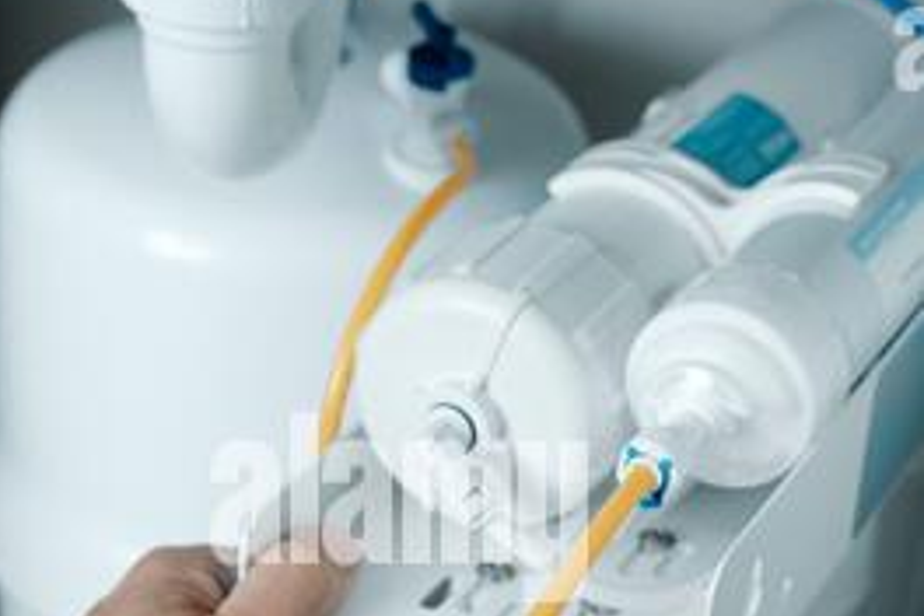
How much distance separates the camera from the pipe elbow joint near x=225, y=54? roughly 1053 mm
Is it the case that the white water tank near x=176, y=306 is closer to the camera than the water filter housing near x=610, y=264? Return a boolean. false
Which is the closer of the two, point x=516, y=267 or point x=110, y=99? point x=516, y=267
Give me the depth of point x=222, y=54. roughly 1053 mm
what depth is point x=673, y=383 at roughly 958 mm
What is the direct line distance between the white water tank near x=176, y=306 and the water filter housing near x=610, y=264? roughly 239 mm
